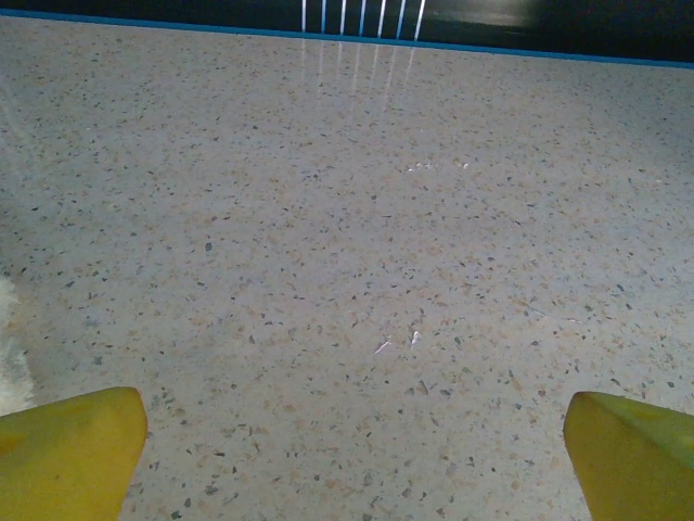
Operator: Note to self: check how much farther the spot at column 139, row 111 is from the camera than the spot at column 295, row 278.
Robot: 77 mm more distance.
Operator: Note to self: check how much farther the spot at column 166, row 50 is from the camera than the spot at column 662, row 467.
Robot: 270 mm more distance.
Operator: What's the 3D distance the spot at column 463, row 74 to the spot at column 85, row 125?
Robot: Roughly 289 mm in a straight line.
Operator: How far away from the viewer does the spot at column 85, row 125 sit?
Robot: I'd estimate 264 mm.
